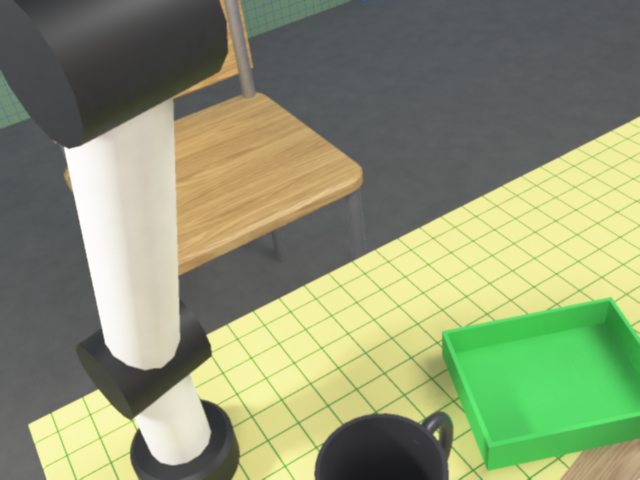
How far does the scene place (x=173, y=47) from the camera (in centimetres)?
24.7

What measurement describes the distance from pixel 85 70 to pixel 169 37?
0.033m

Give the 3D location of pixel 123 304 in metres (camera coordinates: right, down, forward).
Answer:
(-0.103, 0.034, 0.372)

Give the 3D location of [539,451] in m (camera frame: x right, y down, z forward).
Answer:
(0.158, 0.152, 0.510)

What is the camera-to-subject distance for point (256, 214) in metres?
1.170

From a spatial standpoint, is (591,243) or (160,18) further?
(591,243)

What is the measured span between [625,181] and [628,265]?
0.134m

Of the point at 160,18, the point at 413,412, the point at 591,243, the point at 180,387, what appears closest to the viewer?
the point at 160,18

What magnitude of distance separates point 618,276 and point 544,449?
0.701 feet

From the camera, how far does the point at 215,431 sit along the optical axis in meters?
0.528

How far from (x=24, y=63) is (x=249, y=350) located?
0.422 m

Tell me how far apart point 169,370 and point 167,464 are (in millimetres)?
103

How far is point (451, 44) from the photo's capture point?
2586 mm

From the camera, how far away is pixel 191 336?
1.489 ft

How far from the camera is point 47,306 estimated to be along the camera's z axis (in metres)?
1.749

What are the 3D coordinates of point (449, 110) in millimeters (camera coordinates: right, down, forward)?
(407, -407, 2235)

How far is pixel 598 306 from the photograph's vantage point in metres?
0.591

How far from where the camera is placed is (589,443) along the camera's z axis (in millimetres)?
514

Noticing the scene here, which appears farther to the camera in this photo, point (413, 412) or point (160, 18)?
point (413, 412)

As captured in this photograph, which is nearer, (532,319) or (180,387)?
(180,387)

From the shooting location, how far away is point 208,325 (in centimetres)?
163.4

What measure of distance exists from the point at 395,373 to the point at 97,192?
35.9 centimetres

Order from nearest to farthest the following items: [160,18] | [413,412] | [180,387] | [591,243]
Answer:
[160,18] < [180,387] < [413,412] < [591,243]
